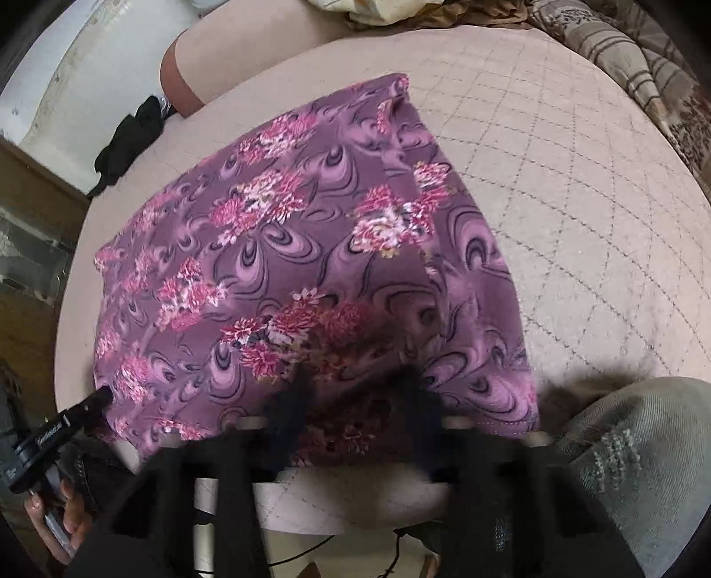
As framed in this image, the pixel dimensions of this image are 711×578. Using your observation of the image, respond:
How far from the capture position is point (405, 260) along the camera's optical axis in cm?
13.0

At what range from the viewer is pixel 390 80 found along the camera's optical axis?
0.552ft

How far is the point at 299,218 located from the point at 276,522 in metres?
0.199

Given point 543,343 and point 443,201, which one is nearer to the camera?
point 543,343

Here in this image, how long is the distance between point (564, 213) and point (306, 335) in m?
0.164

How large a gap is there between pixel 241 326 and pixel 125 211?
0.456 m

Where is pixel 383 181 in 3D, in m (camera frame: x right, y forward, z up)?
(0.018, 0.148, 0.067)

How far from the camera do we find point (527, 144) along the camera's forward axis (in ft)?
0.468

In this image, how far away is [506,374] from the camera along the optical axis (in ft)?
0.346

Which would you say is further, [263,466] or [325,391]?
[325,391]

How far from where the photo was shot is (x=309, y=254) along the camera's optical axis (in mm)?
143

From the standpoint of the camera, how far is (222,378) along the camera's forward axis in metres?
0.145

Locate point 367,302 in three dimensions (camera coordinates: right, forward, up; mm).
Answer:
(7, 131, -2)

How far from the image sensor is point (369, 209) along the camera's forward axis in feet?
0.470

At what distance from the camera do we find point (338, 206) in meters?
0.149

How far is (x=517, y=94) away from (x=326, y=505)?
35.0 centimetres

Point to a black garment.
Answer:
[129, 138]

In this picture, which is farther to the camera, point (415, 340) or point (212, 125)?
point (212, 125)
